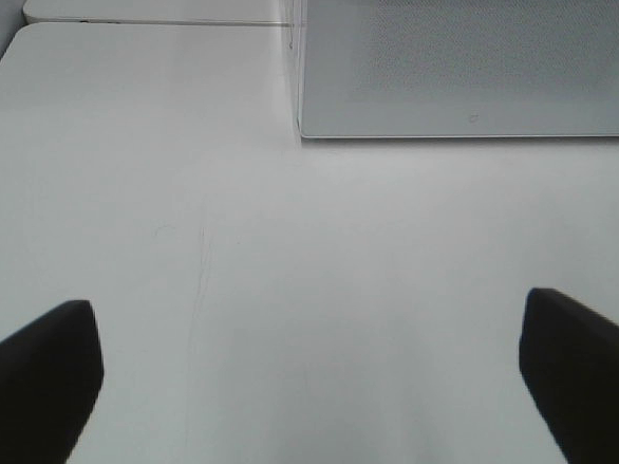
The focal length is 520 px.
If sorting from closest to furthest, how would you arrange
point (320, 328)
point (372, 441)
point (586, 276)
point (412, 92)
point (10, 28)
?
point (372, 441), point (320, 328), point (586, 276), point (412, 92), point (10, 28)

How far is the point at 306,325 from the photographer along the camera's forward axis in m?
0.398

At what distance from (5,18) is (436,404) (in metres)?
0.640

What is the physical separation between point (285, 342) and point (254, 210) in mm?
132

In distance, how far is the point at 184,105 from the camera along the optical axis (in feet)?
1.838

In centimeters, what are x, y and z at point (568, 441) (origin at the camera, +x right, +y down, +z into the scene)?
(5.2, 4.2, 10.7)

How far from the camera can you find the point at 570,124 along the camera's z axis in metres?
0.516

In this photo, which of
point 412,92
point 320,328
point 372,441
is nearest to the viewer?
point 372,441

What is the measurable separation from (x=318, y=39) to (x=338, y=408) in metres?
0.286

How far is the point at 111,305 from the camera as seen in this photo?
40.3 cm

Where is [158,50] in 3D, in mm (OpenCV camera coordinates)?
(-182, -219, 625)

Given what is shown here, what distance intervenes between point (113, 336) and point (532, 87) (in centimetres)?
41.7

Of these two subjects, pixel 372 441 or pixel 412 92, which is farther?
pixel 412 92

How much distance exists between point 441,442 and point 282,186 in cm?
25.3

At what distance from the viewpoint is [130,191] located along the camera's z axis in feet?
1.568

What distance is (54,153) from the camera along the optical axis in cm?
50.6

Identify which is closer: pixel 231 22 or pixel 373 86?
pixel 373 86

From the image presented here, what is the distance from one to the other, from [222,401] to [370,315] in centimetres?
12.5

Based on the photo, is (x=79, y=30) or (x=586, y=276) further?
(x=79, y=30)

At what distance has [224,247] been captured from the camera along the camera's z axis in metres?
0.441

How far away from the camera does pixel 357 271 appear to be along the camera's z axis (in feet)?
1.413

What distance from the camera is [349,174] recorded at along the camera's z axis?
0.500 metres

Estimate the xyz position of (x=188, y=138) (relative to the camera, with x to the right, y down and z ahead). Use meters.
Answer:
(-0.122, -0.094, 0.526)
